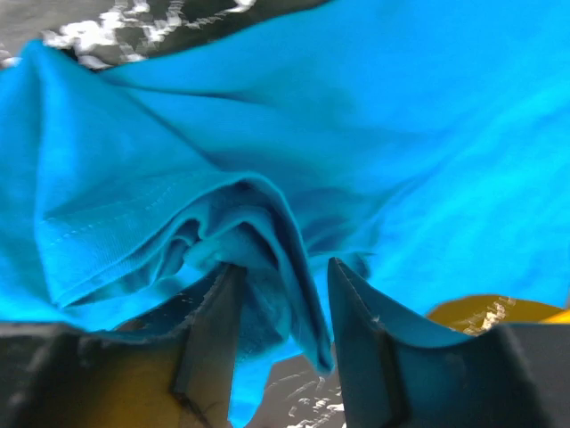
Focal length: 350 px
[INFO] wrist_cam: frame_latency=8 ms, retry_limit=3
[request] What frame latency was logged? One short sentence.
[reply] The logged frame latency was 8 ms.
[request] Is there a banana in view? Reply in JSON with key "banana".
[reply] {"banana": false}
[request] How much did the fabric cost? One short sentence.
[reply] I can't tell the fabric's price from the photo.
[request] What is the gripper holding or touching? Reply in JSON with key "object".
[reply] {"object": "blue fabric"}
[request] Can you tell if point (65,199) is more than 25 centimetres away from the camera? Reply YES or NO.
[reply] NO
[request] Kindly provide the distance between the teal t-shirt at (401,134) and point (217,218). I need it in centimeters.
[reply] 9.6 centimetres
